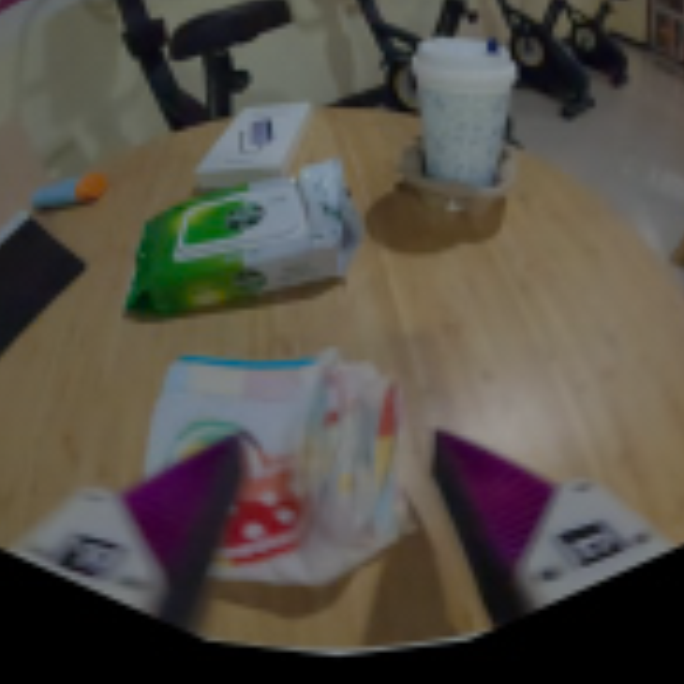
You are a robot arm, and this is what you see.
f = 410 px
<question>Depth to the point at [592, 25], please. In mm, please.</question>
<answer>Close to 2429 mm.</answer>
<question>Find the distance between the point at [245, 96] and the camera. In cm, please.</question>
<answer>Maybe 185.0 cm.</answer>
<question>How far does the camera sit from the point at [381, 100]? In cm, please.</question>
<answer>The point at [381, 100] sits about 232.3 cm away.</answer>
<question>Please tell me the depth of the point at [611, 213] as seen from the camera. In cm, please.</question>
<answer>Approximately 35.4 cm.</answer>
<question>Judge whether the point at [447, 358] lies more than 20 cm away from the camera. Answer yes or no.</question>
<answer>yes</answer>
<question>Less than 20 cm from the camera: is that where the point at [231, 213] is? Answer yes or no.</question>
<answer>no</answer>
